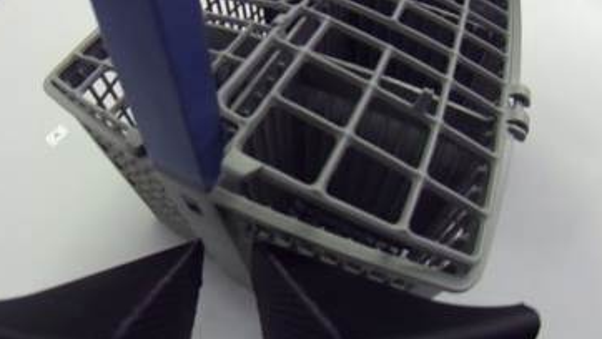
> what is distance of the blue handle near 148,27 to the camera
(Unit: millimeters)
53 millimeters.
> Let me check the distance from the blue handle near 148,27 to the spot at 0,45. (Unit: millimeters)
435 millimeters.
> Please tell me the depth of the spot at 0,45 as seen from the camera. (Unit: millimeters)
320 millimeters.
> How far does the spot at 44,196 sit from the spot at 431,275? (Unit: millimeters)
250 millimeters.
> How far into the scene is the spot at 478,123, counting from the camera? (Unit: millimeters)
106 millimeters.
